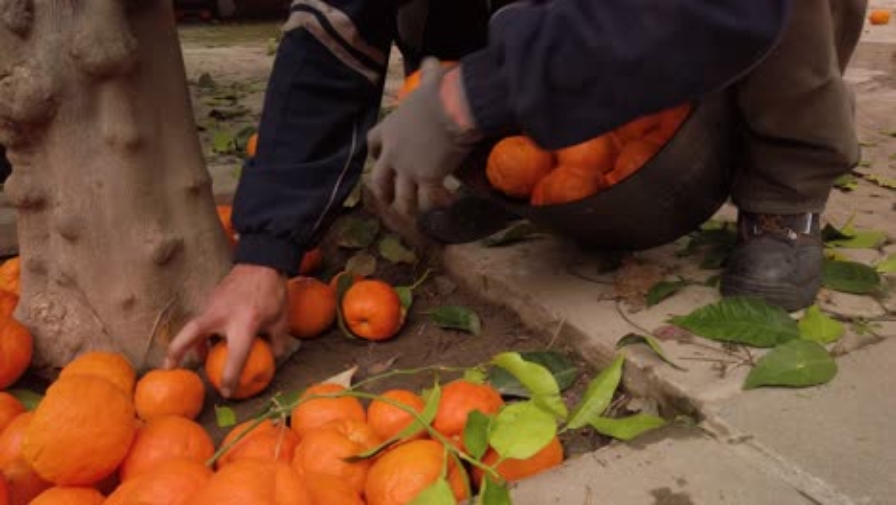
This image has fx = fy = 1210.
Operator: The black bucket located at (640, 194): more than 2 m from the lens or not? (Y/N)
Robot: N
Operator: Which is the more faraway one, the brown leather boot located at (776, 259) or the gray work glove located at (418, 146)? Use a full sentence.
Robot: Measured from the camera, the farther of the brown leather boot located at (776, 259) and the gray work glove located at (418, 146) is the brown leather boot.
